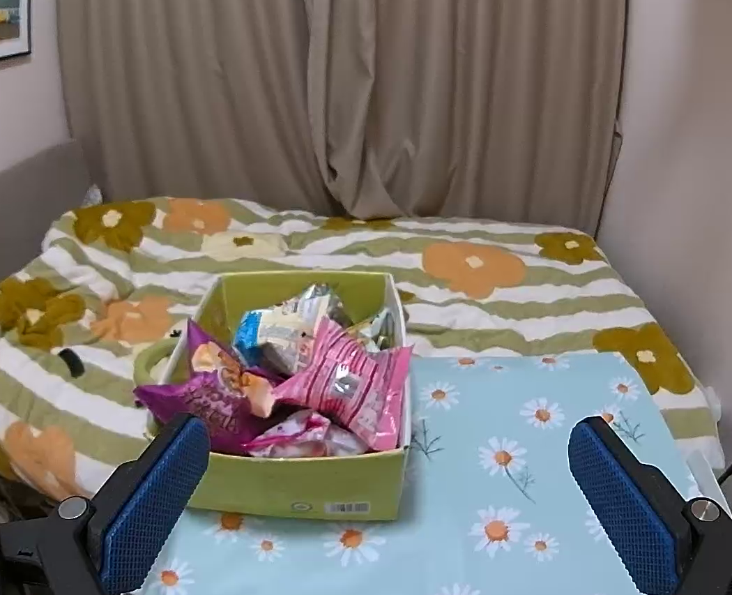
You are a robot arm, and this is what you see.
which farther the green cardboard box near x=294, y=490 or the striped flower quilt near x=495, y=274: the striped flower quilt
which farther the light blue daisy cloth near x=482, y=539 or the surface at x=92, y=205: the surface at x=92, y=205
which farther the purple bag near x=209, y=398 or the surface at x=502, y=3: the surface at x=502, y=3
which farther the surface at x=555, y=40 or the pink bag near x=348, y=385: the surface at x=555, y=40
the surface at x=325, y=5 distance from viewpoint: 125.2 cm
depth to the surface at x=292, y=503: 41.0 cm
